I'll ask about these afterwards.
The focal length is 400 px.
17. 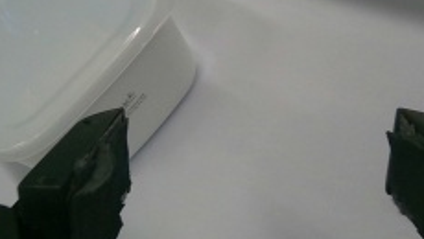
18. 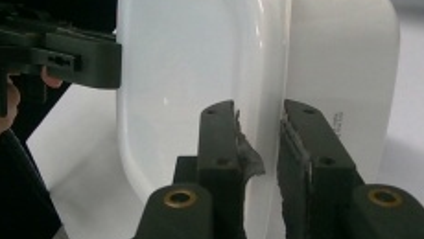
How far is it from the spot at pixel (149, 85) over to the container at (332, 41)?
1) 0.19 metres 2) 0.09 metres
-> 2)
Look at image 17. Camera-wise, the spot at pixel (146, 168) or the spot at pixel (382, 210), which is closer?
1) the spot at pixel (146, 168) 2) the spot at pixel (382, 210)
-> 2)
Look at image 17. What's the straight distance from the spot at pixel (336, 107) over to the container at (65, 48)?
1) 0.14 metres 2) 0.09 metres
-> 1)
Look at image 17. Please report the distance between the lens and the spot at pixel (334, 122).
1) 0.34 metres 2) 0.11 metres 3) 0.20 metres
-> 3)
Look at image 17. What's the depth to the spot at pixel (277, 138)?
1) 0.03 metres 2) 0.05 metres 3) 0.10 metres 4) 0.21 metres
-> 4)
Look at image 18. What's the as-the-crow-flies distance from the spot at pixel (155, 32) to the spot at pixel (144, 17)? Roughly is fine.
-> 0.01 metres
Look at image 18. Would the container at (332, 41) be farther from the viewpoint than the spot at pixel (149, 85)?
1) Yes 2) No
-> 2)
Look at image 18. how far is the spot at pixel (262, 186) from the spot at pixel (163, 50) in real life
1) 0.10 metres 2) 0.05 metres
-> 1)
